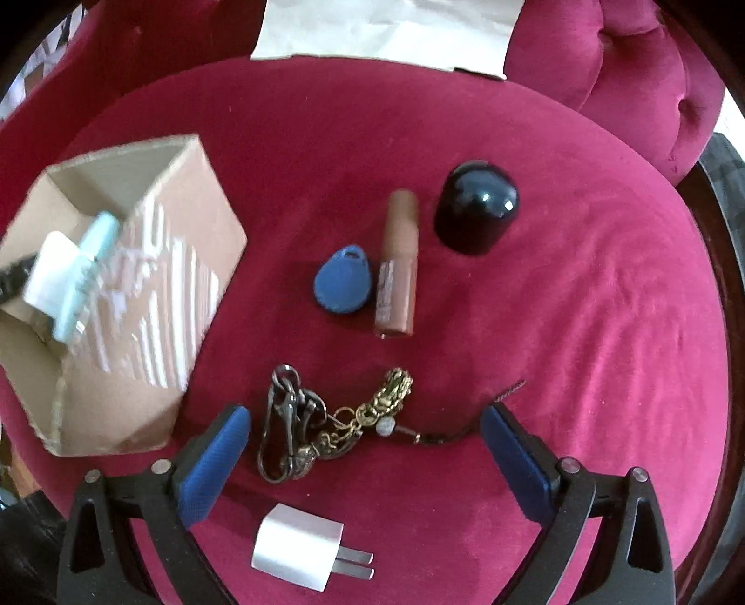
### The brown tube is fixed in place; which horizontal direction should the box seen at [151, 305] be shifted to reach it?
right

### Is the brown tube wider than 30 millimetres in width?
No

### Versus the brown tube, is the box seen at [151, 305] closer or farther in camera depth?
closer

